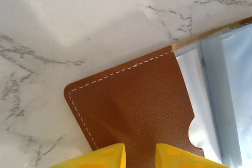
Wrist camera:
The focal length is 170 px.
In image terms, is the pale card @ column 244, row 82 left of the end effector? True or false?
false
